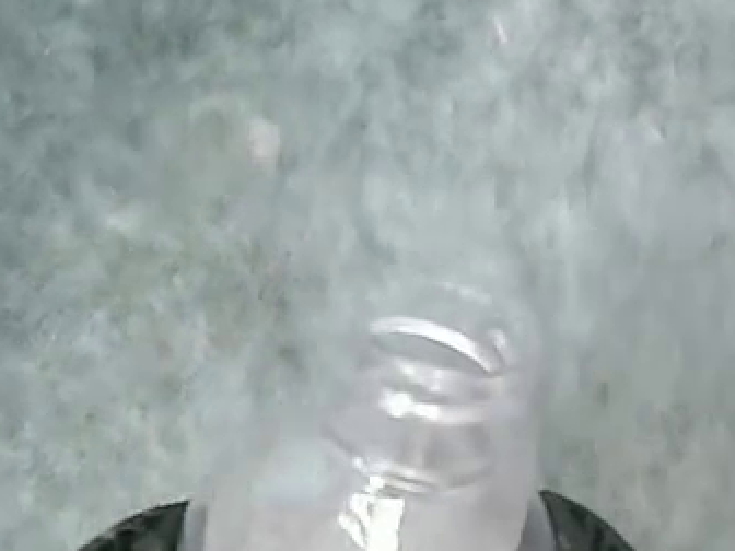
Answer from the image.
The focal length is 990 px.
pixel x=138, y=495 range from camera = 200 mm.
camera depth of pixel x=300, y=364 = 193 mm.
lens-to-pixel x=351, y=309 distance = 190 mm.
